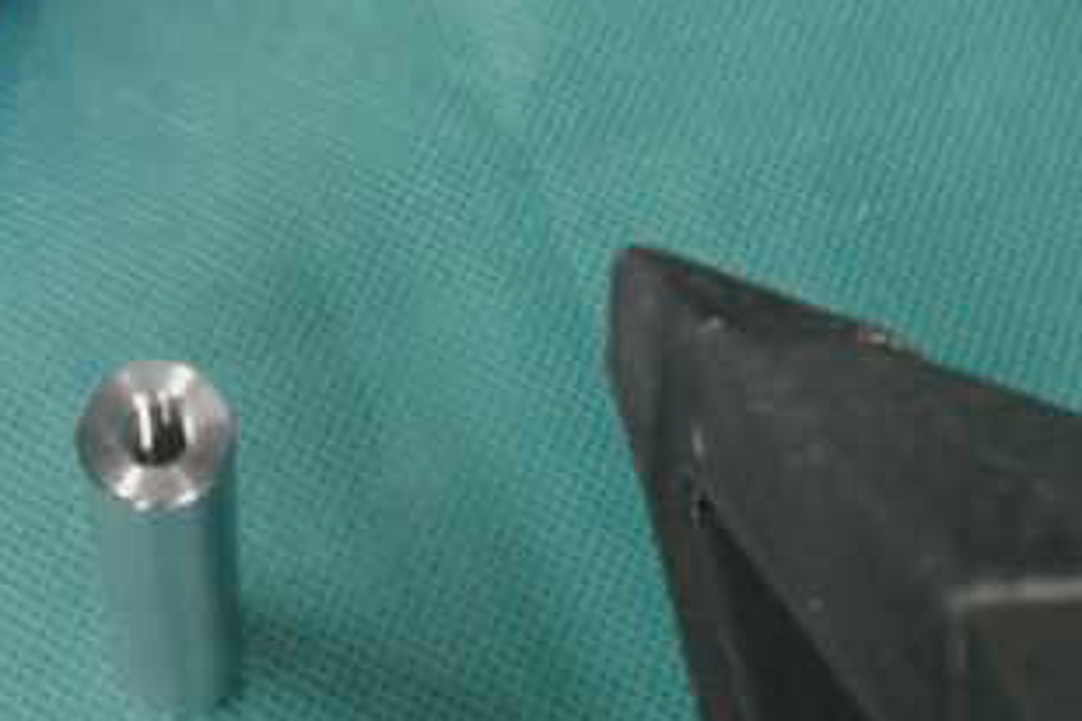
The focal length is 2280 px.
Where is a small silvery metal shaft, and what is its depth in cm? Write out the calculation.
Position in the image: (162, 537)
Endpoints: (99, 539), (236, 539)
Size in the image = 236 - 99 = 137 px
Physical size ≈ 1.1 cm
Distance from the camera = focal length * physical size / size in the image = 2280 * 1.1 / 137 = 18.3 cm
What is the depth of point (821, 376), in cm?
12.2
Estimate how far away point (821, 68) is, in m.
0.240
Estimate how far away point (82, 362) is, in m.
0.223
